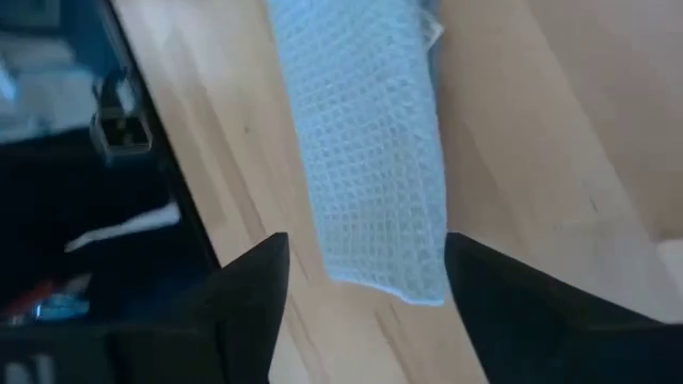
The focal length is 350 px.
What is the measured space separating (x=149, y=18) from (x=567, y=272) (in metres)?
0.414

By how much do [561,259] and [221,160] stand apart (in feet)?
0.895

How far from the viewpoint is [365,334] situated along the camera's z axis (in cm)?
25.4

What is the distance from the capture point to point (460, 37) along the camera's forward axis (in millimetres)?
175

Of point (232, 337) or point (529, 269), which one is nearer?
point (232, 337)

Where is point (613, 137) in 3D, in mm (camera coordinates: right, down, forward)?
(116, -24, 146)

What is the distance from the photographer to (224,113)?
0.303 m

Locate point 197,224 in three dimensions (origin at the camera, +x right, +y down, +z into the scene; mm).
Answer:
(-150, 34, 369)

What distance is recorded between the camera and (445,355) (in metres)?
0.217

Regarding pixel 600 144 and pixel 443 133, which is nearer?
pixel 600 144

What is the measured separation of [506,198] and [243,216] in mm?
221

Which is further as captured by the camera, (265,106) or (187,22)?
(187,22)

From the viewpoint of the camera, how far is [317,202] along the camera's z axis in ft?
0.734

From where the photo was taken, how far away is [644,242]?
147 mm

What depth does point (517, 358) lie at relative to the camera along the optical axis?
7.2cm

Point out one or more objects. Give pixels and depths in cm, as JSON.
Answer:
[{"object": "grey cloth", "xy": [368, 150], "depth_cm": 18.8}]

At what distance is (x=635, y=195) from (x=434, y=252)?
0.087m

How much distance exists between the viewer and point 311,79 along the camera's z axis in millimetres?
208
